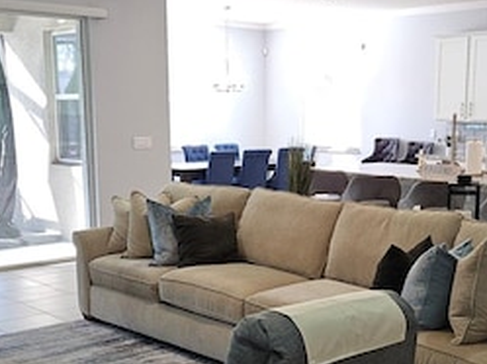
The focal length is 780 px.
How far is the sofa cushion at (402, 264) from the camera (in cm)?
362.9
